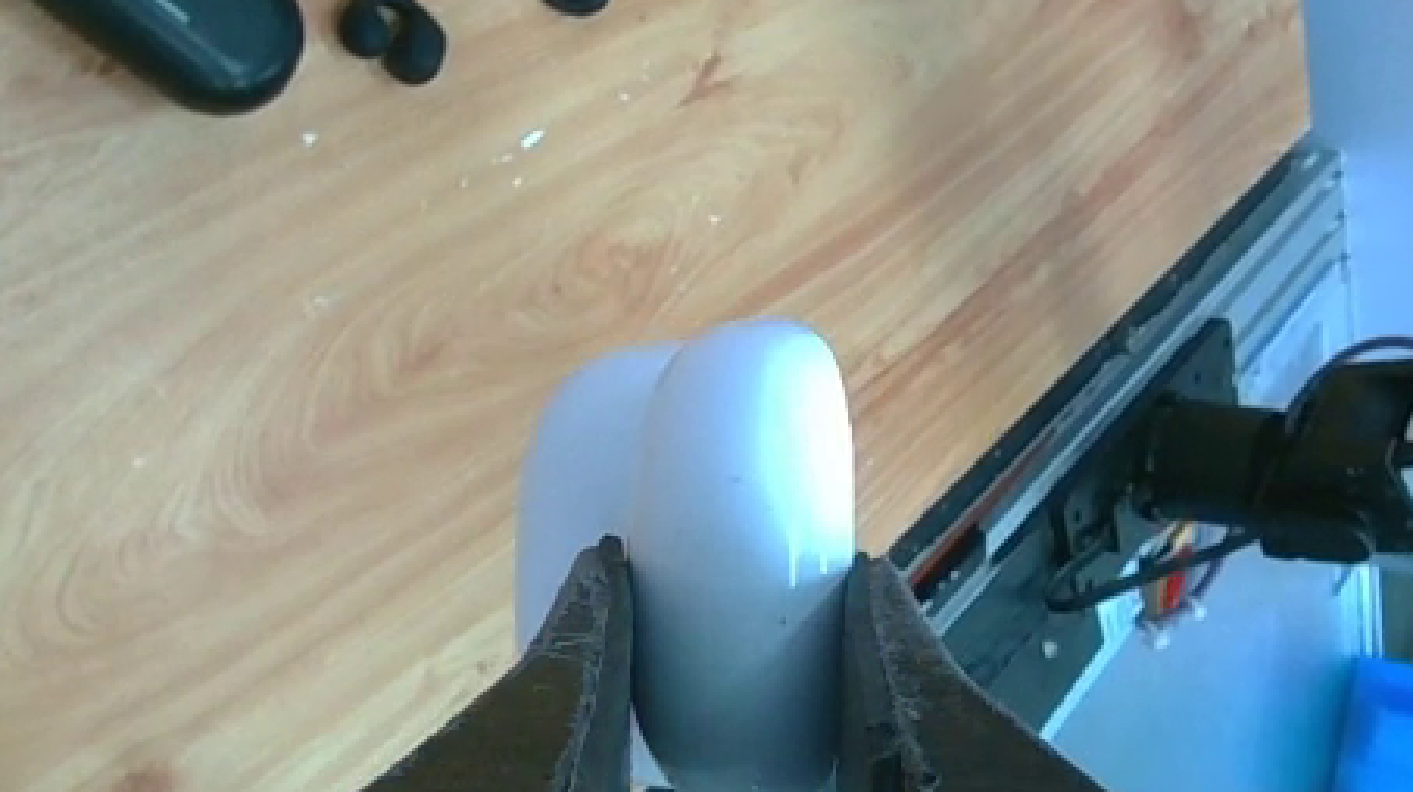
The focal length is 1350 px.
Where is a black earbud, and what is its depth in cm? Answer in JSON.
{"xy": [391, 32], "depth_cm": 33.8}
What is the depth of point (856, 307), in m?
0.507
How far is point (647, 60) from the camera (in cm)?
41.3
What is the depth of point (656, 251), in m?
0.426
